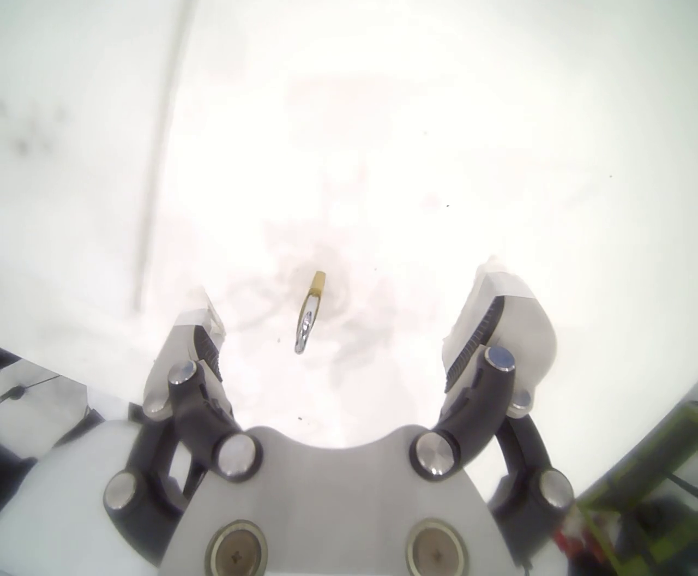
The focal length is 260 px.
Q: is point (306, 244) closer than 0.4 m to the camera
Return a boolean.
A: True
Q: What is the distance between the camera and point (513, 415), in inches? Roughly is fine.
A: 3 in.
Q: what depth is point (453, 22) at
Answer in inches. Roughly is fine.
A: 6 in.
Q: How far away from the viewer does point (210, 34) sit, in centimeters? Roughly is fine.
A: 15 cm.
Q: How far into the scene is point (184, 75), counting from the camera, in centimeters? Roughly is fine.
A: 16 cm.
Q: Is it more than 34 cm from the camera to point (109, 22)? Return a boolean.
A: False
